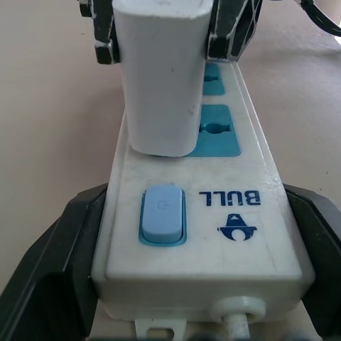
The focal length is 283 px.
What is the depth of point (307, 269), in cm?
7.0
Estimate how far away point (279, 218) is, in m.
0.081
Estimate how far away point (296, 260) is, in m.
0.072
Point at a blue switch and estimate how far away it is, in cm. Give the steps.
Location: (161, 215)
Opposite edges: (141, 215), (184, 215)
Size in pixels = 184 - 141 = 43 px
True size ~ 1.2 cm
Distance = focal length * true size / size in pixels = 283 * 1.2 / 43 = 7.9 cm
